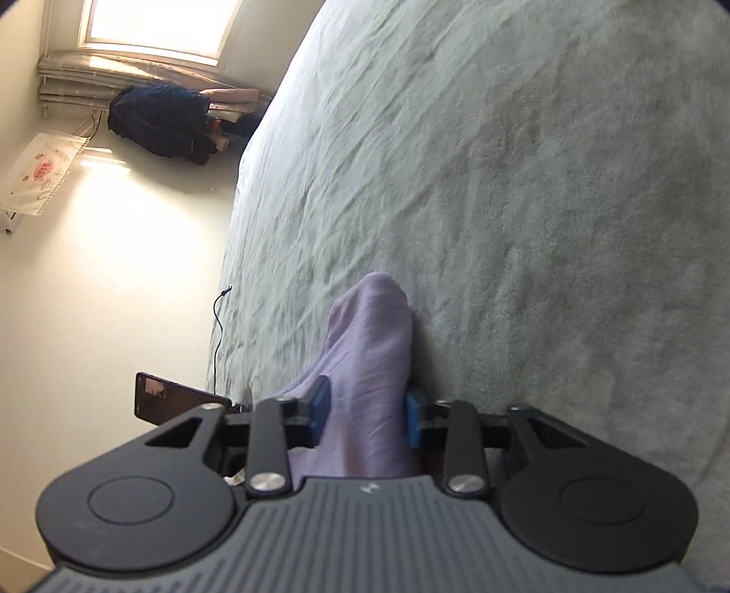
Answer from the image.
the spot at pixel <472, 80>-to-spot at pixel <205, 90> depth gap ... 178.4 centimetres
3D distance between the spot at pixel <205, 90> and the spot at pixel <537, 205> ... 269.0 centimetres
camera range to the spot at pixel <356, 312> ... 16.9 centimetres
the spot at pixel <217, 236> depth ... 211.0 centimetres
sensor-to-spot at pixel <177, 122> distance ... 186.9 centimetres
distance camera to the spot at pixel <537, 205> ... 10.5 centimetres
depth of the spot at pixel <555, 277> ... 9.5 centimetres
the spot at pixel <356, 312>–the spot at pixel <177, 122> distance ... 251.1 centimetres
